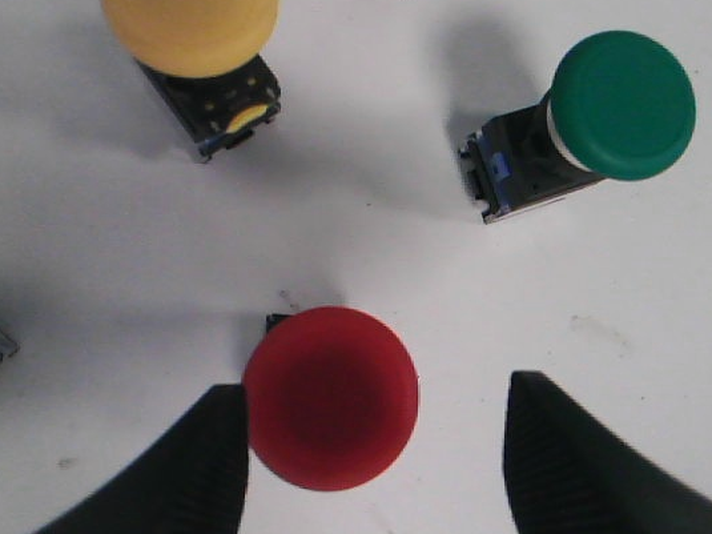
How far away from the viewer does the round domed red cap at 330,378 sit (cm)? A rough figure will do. 15 cm
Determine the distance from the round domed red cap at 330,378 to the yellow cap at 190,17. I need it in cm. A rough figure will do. 9 cm
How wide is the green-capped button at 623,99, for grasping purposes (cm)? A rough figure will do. 4 cm
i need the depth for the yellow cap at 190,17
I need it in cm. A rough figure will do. 15 cm
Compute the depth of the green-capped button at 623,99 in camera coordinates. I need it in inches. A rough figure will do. 7 in
